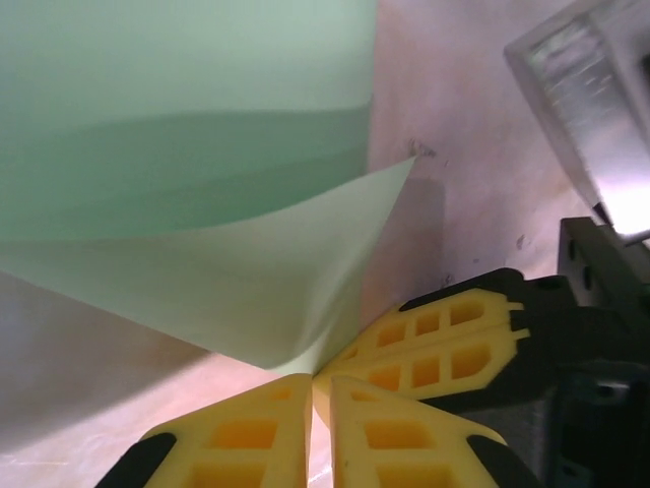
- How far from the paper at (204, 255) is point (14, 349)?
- That's roughly 41 mm.
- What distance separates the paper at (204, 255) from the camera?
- 92 mm or so.
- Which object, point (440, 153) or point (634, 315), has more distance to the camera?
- point (440, 153)
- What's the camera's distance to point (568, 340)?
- 84 mm or so.
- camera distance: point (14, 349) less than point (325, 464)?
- yes
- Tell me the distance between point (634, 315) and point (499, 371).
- My estimate is 30 mm.
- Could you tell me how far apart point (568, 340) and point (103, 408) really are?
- About 105 mm, straight-line.
